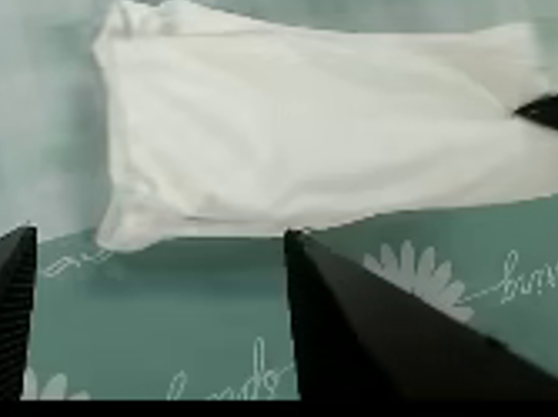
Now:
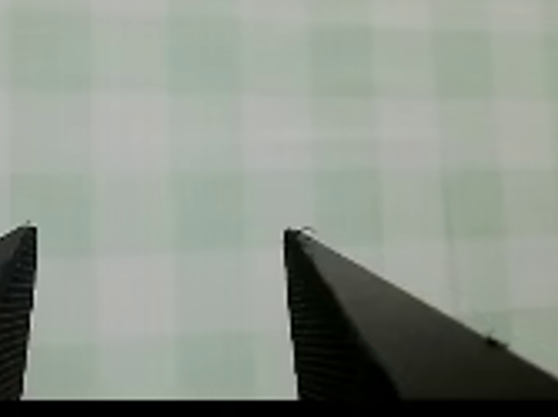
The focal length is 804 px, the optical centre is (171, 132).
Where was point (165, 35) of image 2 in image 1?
out of view
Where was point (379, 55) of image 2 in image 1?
out of view
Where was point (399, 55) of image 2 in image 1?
out of view
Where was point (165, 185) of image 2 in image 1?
out of view
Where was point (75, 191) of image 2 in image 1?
out of view
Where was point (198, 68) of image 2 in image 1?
out of view
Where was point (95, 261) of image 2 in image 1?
out of view
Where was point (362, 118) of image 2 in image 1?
out of view
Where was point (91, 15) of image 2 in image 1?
out of view
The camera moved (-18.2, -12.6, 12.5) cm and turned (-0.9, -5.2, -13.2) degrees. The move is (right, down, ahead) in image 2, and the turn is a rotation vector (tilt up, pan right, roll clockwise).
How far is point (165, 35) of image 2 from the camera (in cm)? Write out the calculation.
Same point in image 1: out of view, so can't triangulate
Depth by eye ≈ 39.7 cm
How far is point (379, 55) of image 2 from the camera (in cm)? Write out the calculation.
Same point in image 1: out of view, so can't triangulate
Depth by eye ≈ 43.4 cm
